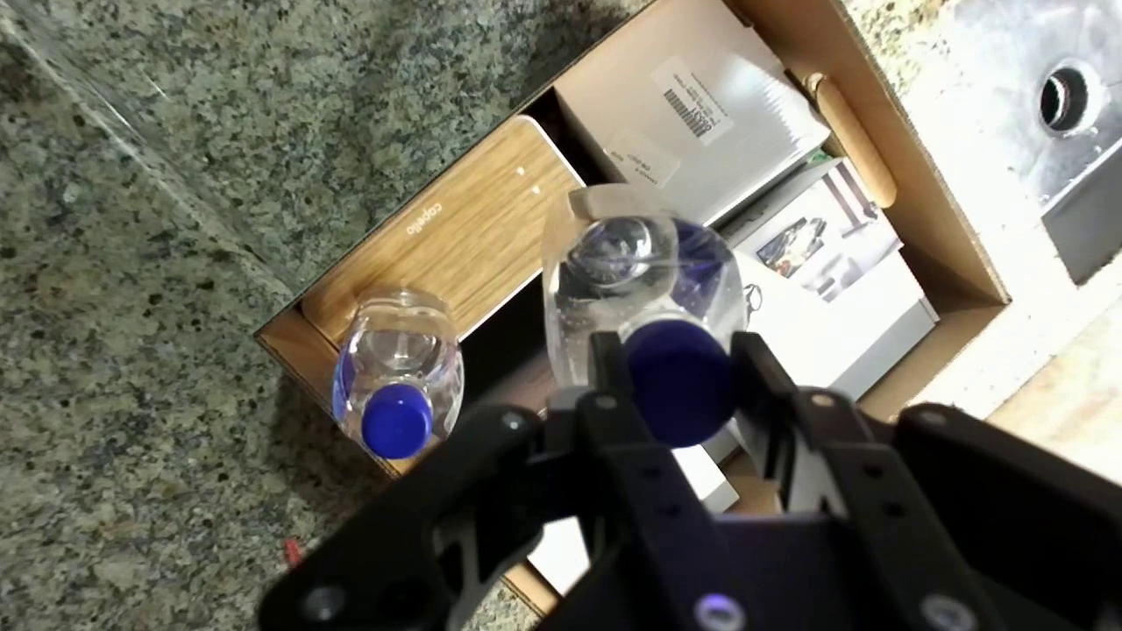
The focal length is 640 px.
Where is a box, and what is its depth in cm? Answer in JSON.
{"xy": [695, 124], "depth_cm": 44.8}
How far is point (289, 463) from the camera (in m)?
0.50
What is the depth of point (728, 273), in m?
0.19
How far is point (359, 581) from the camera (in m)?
0.08
